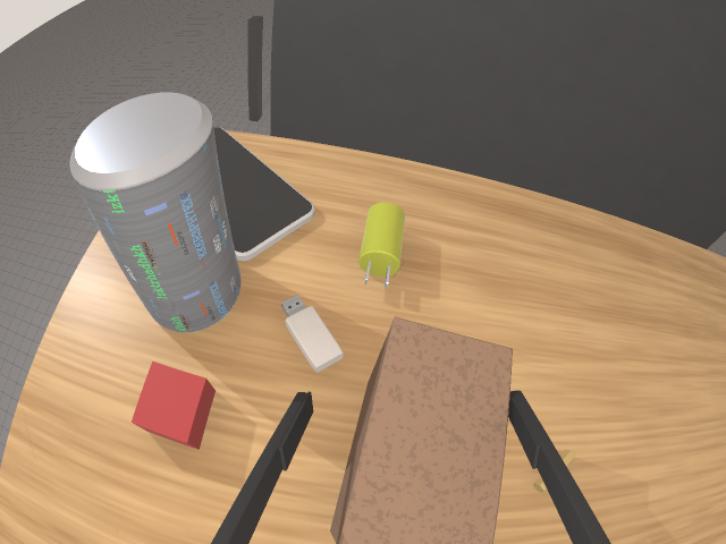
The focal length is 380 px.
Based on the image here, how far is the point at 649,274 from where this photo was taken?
0.967 ft

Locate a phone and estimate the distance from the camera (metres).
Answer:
[256,198], 0.269 metres

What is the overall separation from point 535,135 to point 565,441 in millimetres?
588

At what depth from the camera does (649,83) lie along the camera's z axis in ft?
1.53

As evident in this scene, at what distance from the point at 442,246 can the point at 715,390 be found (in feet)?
0.97

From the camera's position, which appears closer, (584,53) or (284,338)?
(284,338)

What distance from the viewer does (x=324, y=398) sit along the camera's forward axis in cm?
20.1

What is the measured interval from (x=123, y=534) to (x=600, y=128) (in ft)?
2.70

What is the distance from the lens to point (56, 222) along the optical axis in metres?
1.23

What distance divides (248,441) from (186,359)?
0.06 metres

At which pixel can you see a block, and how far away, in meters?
[175,405], 0.166 meters

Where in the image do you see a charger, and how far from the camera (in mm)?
(382, 240), 236 mm

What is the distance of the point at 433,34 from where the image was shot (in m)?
0.50

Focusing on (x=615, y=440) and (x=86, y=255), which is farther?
(x=86, y=255)

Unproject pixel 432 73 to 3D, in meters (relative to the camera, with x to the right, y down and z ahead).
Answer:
(0.109, -0.332, 0.559)

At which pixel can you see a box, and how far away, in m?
[428, 442], 0.116 m

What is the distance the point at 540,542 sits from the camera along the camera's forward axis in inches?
6.23

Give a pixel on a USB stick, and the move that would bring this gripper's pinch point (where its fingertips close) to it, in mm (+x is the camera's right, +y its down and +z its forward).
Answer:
(311,334), offset (-47, -16, 71)

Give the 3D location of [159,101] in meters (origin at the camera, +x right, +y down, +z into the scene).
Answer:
(-0.094, -0.076, 0.142)

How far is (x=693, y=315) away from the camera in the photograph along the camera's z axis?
0.27 m

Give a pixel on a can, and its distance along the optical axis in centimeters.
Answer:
(161, 206), 13.1 centimeters

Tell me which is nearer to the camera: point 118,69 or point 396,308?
point 396,308

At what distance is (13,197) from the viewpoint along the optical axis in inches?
49.89
